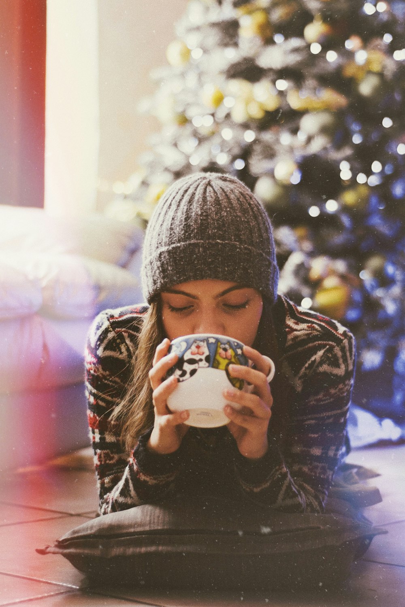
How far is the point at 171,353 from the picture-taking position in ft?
2.82

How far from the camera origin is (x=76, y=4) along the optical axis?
3.45 m

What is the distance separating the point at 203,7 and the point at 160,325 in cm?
191

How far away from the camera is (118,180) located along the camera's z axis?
360 centimetres

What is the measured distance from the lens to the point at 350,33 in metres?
2.37

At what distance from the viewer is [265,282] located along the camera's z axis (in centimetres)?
108

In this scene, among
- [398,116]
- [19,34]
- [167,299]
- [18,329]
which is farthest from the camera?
[19,34]

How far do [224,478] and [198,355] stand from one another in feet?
1.16

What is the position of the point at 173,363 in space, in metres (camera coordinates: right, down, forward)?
(-0.03, 0.07, 0.84)

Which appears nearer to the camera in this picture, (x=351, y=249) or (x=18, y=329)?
(x=18, y=329)

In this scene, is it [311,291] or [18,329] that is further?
[311,291]

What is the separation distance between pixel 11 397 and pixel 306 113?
1334 mm

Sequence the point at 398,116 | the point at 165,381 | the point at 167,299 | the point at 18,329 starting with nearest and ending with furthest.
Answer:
the point at 165,381, the point at 167,299, the point at 18,329, the point at 398,116

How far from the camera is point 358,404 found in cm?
254

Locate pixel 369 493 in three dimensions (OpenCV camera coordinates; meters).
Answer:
(0.34, 0.39, 1.49)

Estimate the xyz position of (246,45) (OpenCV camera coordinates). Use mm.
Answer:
(151, -881, 2465)

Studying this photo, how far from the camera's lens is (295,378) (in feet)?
3.79

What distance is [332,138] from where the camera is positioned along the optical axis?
7.71 ft

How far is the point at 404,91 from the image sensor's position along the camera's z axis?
2.36m

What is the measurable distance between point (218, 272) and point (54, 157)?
8.78 feet

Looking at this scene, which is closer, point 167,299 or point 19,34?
point 167,299

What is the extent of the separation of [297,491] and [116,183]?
2.67 meters

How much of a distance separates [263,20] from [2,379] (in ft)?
4.88
